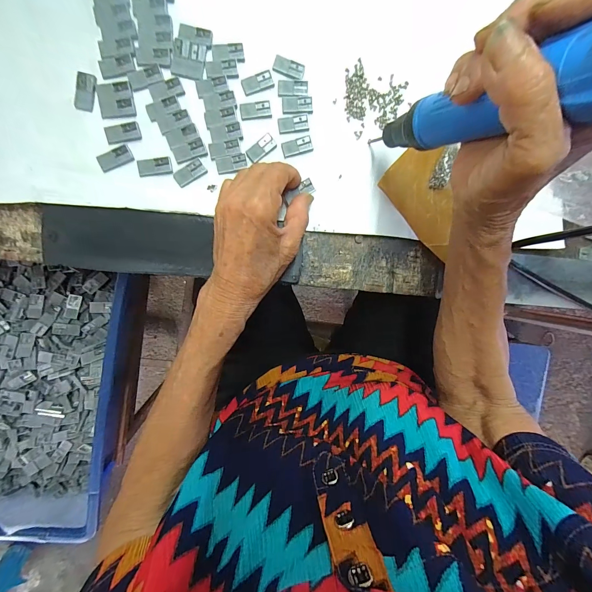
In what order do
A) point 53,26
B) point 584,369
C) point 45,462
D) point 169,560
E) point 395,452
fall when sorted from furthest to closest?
point 584,369
point 45,462
point 53,26
point 395,452
point 169,560

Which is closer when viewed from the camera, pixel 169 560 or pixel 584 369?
pixel 169 560

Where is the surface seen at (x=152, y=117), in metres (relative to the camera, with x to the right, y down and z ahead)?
(-0.123, -0.153, 0.255)

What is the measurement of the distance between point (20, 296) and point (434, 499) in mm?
461

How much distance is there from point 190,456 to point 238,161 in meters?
0.254

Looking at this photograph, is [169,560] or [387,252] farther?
[387,252]

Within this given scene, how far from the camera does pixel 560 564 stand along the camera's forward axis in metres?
0.148

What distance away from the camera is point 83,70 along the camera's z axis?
24.2 cm

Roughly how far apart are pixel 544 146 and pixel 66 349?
0.469m

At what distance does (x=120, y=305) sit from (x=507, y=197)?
388mm

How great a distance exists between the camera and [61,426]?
38.2 centimetres

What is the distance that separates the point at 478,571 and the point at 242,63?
0.389 m

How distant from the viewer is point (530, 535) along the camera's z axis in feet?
0.544

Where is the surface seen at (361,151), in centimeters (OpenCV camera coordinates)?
(6.1, -13.5, 27.7)

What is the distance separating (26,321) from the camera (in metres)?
0.352

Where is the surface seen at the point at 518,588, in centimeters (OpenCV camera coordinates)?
(11.0, 14.5, 14.7)

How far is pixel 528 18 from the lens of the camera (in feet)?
0.441

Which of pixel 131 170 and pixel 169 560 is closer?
pixel 169 560

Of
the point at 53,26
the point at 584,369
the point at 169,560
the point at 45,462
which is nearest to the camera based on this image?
the point at 169,560

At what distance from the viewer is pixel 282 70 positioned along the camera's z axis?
0.266 m

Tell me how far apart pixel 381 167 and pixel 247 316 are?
18.5 cm

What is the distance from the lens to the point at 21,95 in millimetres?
240

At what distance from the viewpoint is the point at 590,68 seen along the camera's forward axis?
0.115 meters
